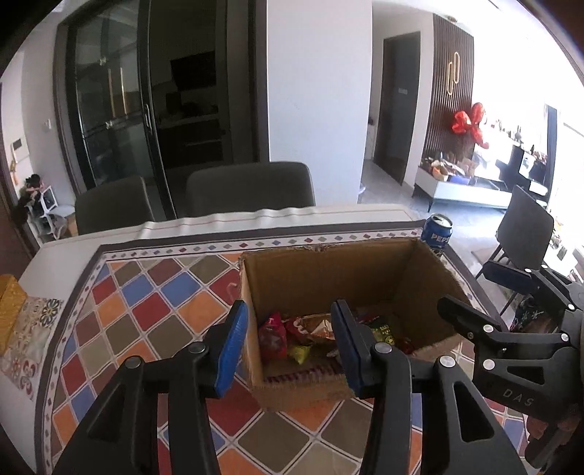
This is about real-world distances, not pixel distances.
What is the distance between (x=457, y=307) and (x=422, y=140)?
8.492ft

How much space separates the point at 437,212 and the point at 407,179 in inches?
23.44

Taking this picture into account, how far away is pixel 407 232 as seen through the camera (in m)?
0.531

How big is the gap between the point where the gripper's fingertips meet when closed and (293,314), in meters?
0.200

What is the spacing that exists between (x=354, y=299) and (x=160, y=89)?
359.9cm

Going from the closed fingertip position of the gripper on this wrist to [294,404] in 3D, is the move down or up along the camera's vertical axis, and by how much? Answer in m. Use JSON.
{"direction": "down", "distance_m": 0.124}

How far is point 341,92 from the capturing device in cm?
101.0

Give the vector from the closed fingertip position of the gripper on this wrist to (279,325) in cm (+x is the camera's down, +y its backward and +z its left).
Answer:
(6.5, -15.1, 1.2)

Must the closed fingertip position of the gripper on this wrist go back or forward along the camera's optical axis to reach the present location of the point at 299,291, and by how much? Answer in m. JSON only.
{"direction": "forward", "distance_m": 0.157}

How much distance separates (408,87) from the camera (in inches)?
79.10

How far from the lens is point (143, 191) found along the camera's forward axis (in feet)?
2.051

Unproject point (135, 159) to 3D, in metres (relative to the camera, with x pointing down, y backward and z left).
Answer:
(-0.608, -1.188, 1.053)

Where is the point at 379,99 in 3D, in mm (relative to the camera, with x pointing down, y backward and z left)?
(-2211, -2594, -1331)

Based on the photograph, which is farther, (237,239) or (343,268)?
(237,239)

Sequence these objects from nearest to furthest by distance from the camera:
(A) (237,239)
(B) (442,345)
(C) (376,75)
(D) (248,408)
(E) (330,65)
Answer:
(B) (442,345)
(D) (248,408)
(A) (237,239)
(E) (330,65)
(C) (376,75)

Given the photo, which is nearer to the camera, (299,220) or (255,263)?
(255,263)

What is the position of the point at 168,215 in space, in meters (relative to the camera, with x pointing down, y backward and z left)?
(-0.241, -1.439, 0.866)

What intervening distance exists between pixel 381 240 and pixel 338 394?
0.599 feet

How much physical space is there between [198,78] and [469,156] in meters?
3.609

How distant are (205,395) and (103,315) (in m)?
0.435

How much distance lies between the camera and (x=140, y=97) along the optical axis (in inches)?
36.15

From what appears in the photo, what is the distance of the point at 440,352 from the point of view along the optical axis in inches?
6.44

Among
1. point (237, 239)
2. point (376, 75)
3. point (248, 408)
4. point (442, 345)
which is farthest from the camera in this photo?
point (376, 75)

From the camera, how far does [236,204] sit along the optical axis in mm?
610

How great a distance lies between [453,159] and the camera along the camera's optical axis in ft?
6.203

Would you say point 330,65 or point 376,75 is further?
point 376,75

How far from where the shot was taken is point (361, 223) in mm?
561
